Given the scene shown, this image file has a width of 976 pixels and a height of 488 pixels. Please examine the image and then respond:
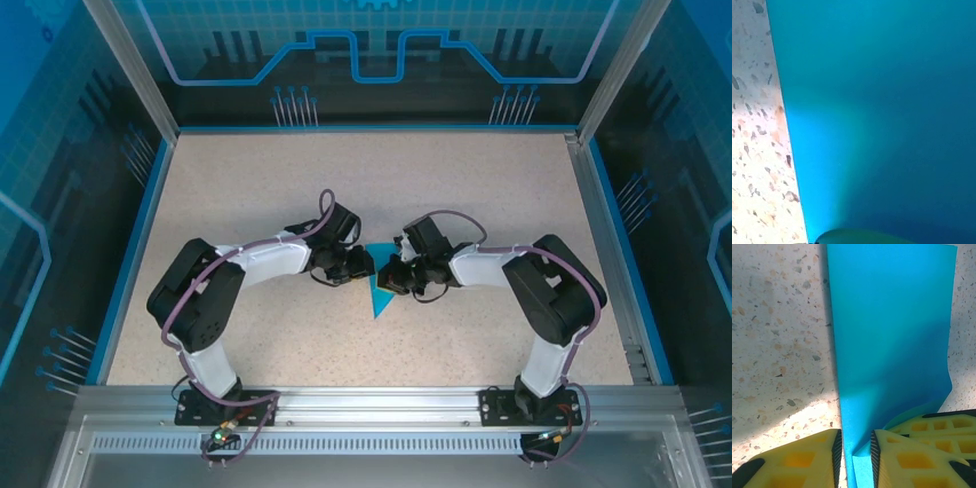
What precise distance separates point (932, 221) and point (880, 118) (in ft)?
0.077

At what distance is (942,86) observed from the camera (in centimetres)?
7.3

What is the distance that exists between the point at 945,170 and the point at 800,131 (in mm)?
39

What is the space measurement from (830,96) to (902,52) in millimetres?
22

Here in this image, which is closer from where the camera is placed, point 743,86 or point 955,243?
point 955,243

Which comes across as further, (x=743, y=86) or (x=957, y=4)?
(x=743, y=86)

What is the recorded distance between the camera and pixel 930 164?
0.079 m

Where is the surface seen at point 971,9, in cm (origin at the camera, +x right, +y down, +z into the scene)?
(1.9, -1.8, 6.6)

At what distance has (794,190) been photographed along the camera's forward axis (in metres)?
0.113

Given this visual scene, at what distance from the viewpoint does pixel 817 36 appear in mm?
88

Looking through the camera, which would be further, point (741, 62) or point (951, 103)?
point (741, 62)

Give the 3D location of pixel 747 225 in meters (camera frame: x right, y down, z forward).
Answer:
(-0.038, 0.037, 0.137)

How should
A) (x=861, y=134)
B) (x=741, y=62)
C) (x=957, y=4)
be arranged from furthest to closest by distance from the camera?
(x=741, y=62) → (x=861, y=134) → (x=957, y=4)

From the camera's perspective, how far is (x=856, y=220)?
0.096 metres

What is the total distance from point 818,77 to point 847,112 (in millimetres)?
11

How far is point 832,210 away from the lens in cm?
10.1

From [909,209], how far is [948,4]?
0.042 m

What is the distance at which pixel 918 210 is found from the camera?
83mm

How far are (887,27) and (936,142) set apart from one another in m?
0.024

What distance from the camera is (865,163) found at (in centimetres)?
8.9

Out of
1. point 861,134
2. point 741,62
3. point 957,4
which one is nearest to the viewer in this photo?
point 957,4

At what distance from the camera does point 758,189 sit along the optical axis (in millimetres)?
125

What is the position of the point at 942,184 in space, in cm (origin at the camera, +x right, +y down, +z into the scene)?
(1.7, 1.2, 7.9)
